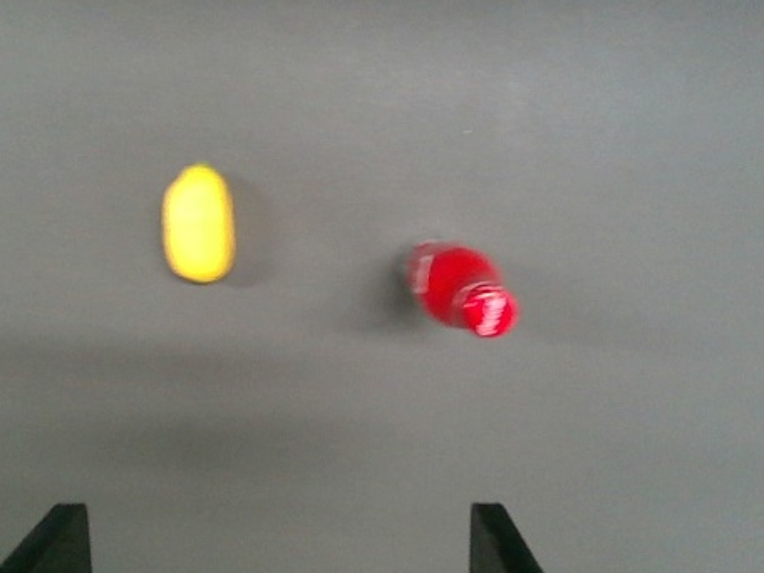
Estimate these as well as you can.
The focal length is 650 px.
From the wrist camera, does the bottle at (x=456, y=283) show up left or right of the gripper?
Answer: right
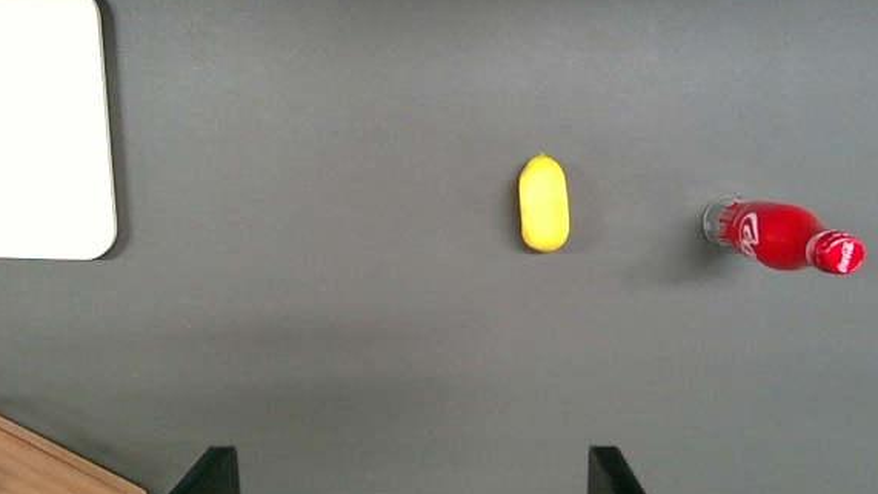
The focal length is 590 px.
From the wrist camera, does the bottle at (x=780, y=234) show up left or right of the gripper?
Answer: right
